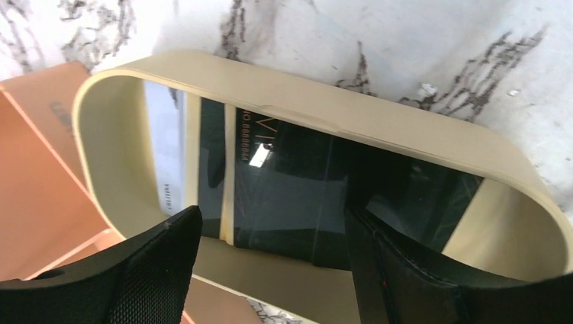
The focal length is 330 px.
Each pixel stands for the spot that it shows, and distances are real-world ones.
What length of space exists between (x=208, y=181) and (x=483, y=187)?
12.0 cm

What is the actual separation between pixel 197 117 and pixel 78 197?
0.13m

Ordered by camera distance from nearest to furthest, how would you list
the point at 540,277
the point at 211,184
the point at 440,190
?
1. the point at 540,277
2. the point at 440,190
3. the point at 211,184

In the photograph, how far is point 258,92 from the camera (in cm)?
11.3

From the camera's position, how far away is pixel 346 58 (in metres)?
0.13

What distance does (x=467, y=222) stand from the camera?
14.3cm

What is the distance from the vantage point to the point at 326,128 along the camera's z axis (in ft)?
0.33

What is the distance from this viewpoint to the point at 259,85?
0.12 m

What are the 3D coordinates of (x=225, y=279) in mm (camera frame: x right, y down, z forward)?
(-30, 58, 162)

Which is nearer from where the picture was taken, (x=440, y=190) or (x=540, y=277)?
(x=540, y=277)

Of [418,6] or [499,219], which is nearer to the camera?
[418,6]

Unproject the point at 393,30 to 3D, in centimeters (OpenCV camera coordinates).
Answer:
(3.9, -4.8, 12.1)

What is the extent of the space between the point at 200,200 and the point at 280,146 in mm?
57

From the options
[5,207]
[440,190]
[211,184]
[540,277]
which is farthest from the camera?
[5,207]

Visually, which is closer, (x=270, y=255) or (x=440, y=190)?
(x=440, y=190)

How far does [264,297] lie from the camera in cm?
15.6

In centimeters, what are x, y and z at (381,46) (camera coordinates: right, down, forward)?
(3.6, -4.4, 12.5)

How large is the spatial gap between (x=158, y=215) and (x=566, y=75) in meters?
0.19

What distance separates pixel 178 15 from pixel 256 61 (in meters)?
0.04

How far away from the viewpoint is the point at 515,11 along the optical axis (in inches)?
4.20

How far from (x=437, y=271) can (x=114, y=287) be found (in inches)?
2.86

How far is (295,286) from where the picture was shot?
0.16 meters

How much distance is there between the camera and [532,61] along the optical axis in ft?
0.37
